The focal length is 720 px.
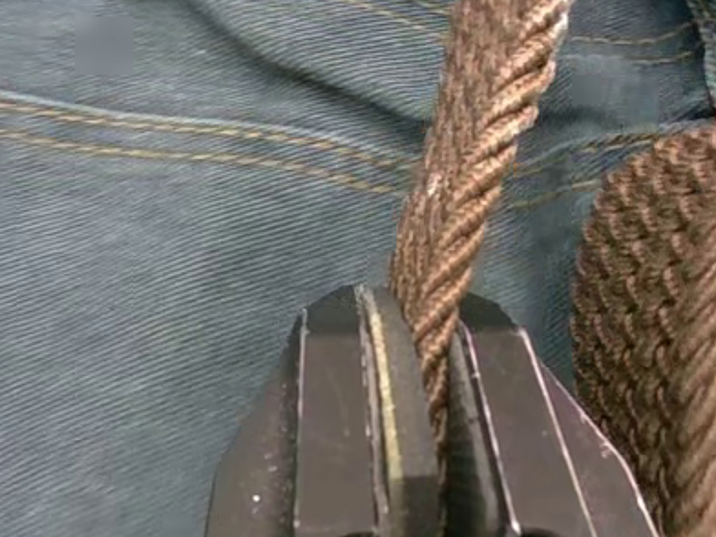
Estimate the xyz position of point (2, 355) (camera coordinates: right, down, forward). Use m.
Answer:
(-0.063, 0.015, 0.129)

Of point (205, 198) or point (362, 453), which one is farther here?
point (205, 198)

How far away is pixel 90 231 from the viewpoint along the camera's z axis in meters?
0.136

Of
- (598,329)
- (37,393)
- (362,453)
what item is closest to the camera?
(362,453)

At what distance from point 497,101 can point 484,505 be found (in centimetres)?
4.0

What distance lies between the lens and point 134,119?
14.3 cm

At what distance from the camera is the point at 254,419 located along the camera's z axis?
0.067 m

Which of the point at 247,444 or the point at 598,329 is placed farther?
the point at 598,329

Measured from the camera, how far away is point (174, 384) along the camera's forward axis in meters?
0.129

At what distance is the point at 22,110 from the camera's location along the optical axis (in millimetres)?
144

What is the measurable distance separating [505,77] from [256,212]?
0.073 meters

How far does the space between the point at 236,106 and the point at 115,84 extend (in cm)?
2.5

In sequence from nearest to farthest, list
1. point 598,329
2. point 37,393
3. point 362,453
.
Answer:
point 362,453 < point 598,329 < point 37,393

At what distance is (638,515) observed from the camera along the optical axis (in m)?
0.061

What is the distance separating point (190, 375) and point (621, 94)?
0.095 metres

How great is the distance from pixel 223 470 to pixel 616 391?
5.8 cm

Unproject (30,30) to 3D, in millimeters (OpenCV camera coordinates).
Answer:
(-68, -49, 150)

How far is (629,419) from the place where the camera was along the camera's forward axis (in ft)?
0.311

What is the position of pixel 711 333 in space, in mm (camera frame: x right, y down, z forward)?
(43, 8, 88)

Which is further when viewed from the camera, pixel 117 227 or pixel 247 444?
pixel 117 227

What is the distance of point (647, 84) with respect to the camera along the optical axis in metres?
0.136

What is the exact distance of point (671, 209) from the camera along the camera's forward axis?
0.096 metres

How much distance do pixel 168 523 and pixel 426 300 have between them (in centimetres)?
7.3
